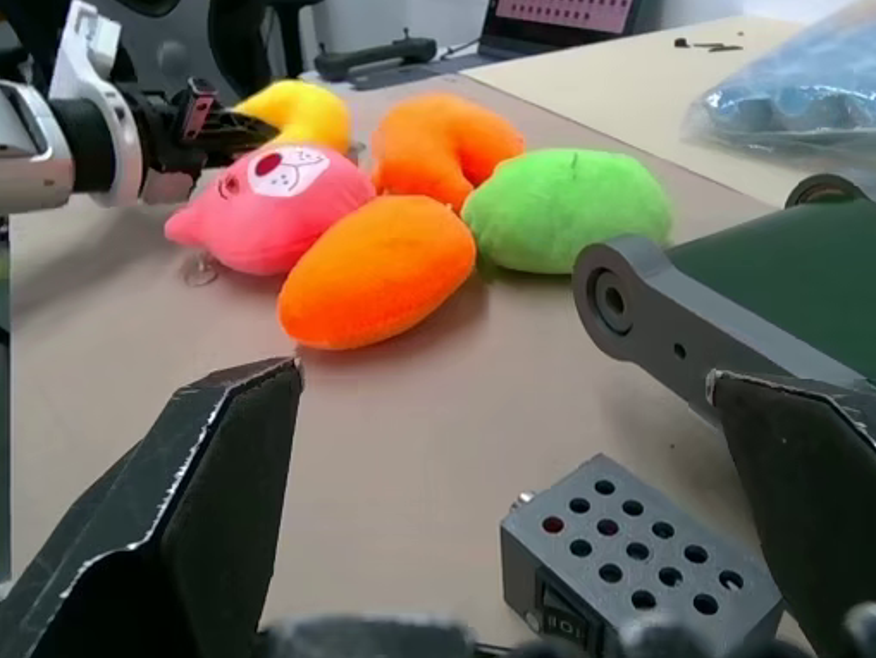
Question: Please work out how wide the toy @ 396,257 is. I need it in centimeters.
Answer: 6.0

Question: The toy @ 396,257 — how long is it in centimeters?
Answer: 9.0

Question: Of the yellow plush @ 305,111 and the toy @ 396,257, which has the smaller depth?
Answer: toy

